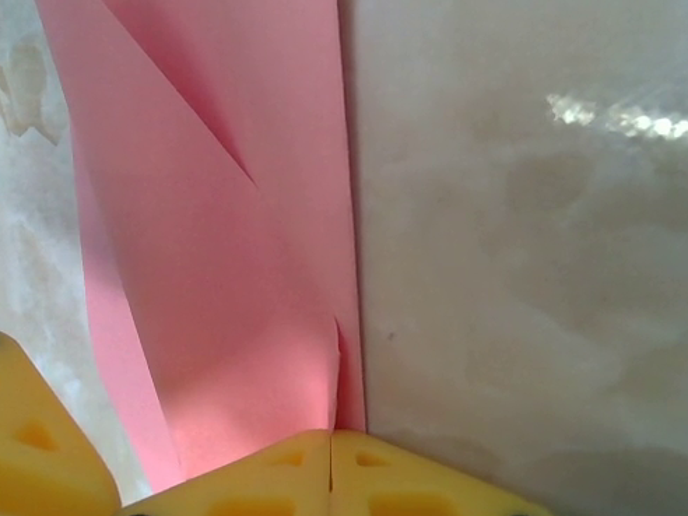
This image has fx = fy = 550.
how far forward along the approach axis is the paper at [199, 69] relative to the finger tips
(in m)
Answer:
0.032 m from the fingertips.
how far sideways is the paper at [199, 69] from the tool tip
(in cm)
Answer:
Estimate: 2.4 cm to the left.
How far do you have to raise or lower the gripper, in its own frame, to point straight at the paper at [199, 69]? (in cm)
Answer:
It's 5.9 cm up.
